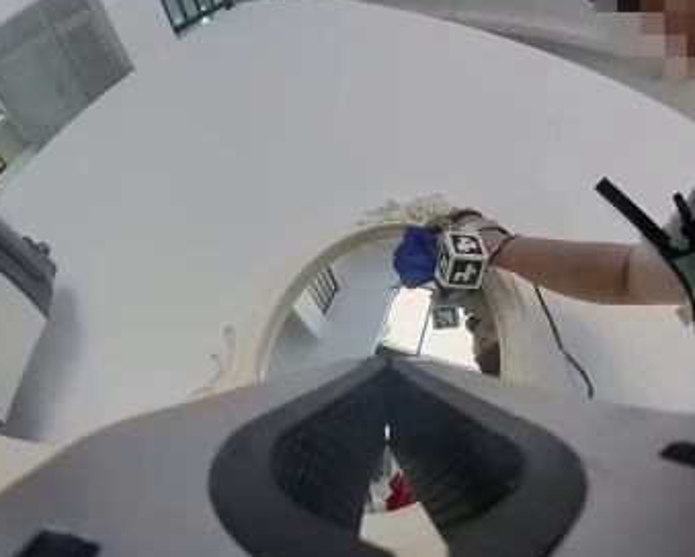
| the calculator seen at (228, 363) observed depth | not in this picture |
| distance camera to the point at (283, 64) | 126.8cm |
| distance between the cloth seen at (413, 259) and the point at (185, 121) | 116.5cm |
